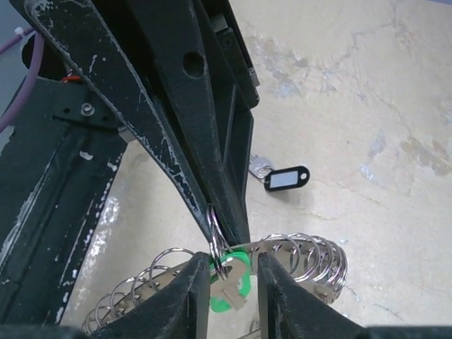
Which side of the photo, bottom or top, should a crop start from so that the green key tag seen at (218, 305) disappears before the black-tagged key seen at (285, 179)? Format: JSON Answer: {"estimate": "bottom"}
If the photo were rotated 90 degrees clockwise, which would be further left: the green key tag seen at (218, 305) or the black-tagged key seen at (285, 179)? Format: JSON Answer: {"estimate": "the green key tag"}
